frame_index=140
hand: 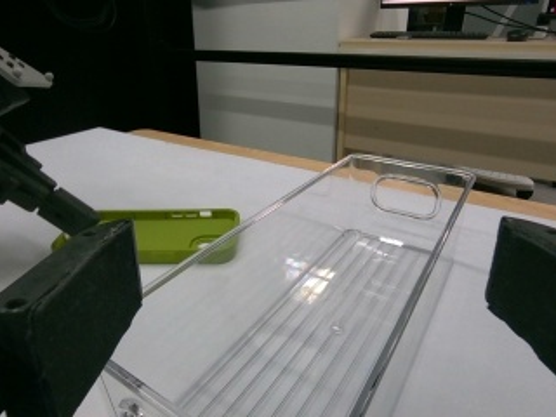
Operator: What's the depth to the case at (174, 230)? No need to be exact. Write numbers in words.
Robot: thirty-five centimetres
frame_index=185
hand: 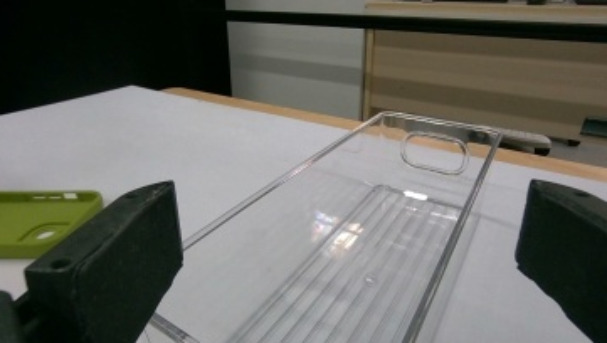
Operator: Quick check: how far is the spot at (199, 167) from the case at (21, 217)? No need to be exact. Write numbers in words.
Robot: fifteen centimetres
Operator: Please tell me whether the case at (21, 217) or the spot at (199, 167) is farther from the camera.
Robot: the spot at (199, 167)
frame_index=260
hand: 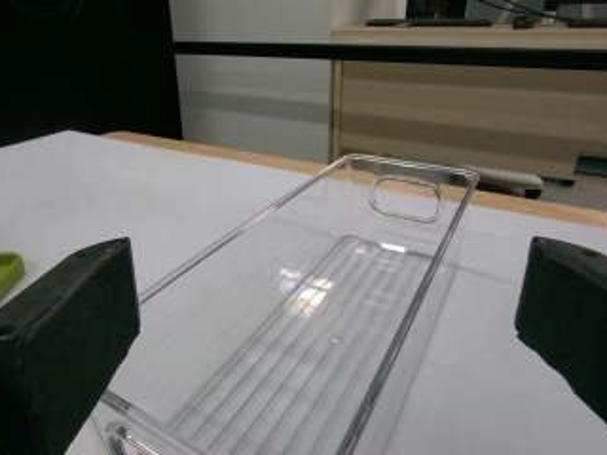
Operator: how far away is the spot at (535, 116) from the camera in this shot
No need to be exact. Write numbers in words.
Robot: one hundred twenty-six centimetres
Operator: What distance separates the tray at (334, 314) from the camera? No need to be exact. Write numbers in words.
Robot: twenty-six centimetres
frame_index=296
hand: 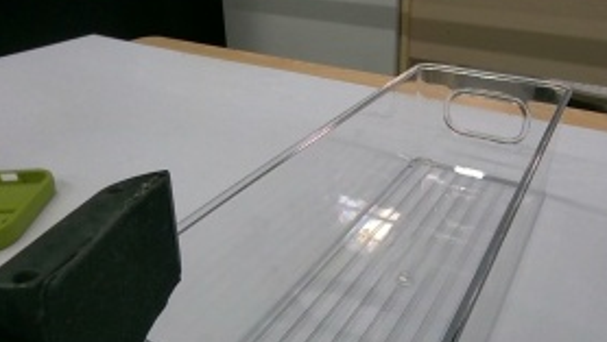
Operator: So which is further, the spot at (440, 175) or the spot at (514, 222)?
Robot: the spot at (440, 175)
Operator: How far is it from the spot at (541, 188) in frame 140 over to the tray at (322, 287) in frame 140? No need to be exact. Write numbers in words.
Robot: two hundred twelve centimetres
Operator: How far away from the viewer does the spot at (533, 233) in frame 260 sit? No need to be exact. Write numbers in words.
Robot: thirty-six centimetres
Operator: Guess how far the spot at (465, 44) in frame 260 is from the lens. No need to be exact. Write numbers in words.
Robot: one hundred twenty-one centimetres
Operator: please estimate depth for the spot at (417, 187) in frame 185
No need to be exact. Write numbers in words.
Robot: thirty-two centimetres
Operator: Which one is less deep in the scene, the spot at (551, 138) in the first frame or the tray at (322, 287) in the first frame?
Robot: the tray at (322, 287) in the first frame
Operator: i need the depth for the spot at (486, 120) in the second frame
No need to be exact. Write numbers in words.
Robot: one hundred thirty-four centimetres
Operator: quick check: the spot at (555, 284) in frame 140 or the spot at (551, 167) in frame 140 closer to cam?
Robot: the spot at (555, 284) in frame 140
